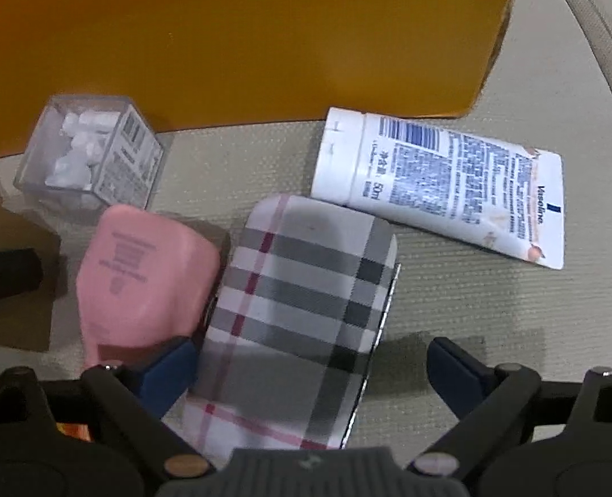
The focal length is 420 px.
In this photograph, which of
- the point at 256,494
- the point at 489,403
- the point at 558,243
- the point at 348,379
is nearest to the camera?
the point at 256,494

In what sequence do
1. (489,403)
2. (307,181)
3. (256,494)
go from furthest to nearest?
(307,181), (489,403), (256,494)

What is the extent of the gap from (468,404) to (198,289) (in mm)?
101

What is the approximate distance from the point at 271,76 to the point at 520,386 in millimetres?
153

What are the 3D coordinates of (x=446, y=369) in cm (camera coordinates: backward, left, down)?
(-11.5, -4.0, 3.5)

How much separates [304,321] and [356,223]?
1.59 inches

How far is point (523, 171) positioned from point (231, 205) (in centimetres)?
13.2

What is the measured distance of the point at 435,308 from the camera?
0.173 m

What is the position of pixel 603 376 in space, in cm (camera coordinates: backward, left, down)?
(-7.6, -6.7, 2.9)

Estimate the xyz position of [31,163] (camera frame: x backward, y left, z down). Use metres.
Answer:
(-0.154, 0.118, -0.036)

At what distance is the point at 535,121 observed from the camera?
205 mm

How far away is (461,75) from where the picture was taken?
169mm

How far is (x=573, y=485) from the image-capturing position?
0.149ft

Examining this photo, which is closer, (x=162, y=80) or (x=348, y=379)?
(x=348, y=379)

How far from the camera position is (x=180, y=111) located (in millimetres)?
193

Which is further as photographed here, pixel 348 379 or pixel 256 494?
pixel 348 379

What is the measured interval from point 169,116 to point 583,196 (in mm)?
214

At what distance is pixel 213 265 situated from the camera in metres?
0.162

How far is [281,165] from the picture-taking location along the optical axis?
0.199 m

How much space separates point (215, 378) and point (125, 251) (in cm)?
5.5

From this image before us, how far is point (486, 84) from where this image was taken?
8.46 inches

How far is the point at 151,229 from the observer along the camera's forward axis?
145 mm

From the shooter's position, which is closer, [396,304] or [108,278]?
[108,278]
